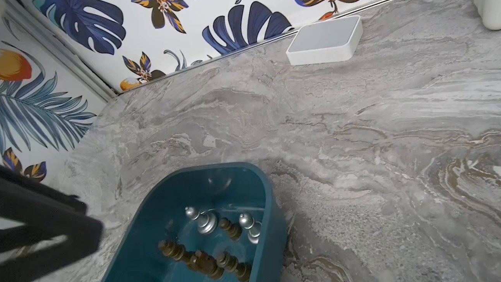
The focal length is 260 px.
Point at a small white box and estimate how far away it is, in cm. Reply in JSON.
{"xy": [325, 40], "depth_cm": 38.9}
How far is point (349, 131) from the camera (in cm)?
30.2
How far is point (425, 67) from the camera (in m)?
0.31
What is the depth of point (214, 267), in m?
0.26
